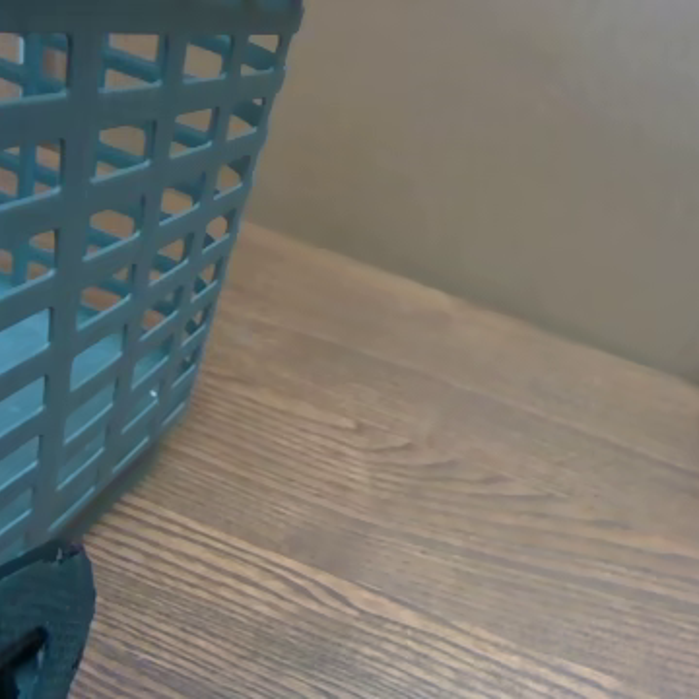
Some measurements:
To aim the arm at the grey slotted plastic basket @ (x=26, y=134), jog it 3 inches left and 2 inches up.
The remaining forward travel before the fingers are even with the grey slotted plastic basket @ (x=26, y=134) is 3 inches.
